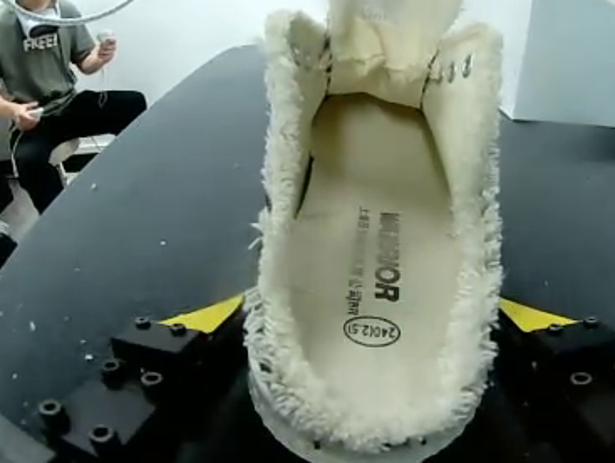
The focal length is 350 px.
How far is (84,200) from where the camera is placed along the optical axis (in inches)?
8.38

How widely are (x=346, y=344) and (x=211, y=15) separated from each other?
1.588 m

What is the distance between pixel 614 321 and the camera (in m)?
0.110

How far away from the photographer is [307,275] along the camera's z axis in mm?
121

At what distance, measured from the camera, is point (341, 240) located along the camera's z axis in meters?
0.133

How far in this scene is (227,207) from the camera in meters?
0.199

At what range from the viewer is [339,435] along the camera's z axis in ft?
0.229

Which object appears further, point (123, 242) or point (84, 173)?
point (84, 173)

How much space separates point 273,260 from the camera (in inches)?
3.61

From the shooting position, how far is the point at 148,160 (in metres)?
0.251

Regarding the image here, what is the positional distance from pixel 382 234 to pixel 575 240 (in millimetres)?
118

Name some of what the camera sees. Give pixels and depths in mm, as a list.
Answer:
- tongue [387, 24]: 151 mm
- insole [374, 260]: 125 mm

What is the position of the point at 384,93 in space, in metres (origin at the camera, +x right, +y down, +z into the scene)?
(0.039, -0.071, 0.169)

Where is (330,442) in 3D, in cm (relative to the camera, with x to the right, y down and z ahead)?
(0.3, 4.9, 7.1)

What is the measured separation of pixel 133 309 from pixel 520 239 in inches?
7.53

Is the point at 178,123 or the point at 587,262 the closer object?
the point at 587,262

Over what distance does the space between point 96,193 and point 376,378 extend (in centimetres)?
22.1

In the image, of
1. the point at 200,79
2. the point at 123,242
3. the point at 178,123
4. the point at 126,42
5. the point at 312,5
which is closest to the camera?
the point at 123,242
